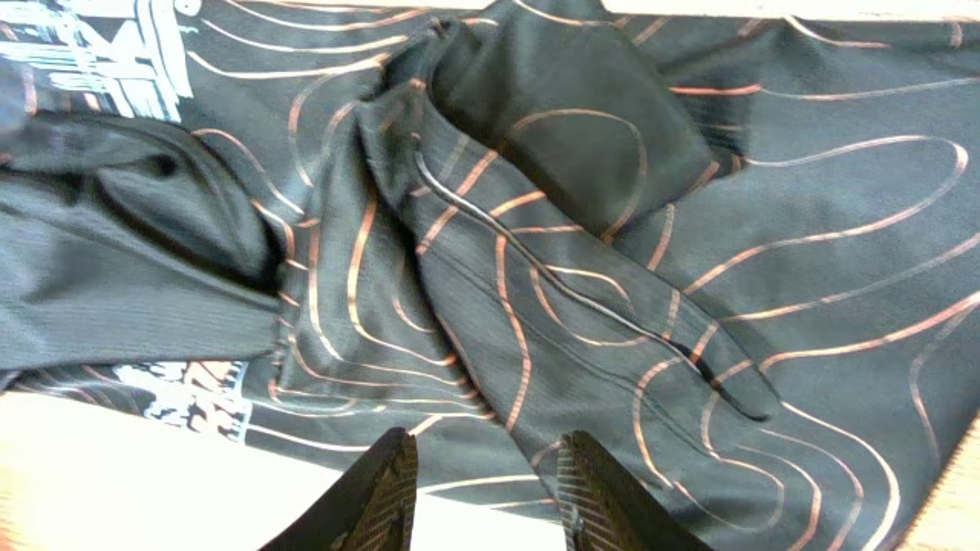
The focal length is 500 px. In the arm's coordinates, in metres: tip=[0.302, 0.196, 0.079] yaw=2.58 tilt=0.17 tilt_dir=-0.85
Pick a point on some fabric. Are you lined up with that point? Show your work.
Fabric: at (620, 236)
Spot straight below the gripper: (520, 313)
Offset right in the image ≈ 0.030 m
Offset up in the image ≈ 0.020 m
Image right, in the arm's axes = (cos(yaw), sin(yaw)) = (cos(2.58), sin(2.58)) = (-0.846, 0.533)
Image up, in the arm's axes = (-sin(yaw), cos(yaw)) = (-0.533, -0.846)
Move = offset right × image right + offset up × image up = 0.030 × (-0.846, 0.533) + 0.020 × (-0.533, -0.846) = (-0.036, -0.001) m
Target = tip + move = (0.302, 0.196) + (-0.036, -0.001) = (0.266, 0.195) m
Distance to move = √((-0.036)² + (-0.001)²) = 0.036 m
Lined up (within 0.02 m)? 0.036 ≥ 0.02, so no
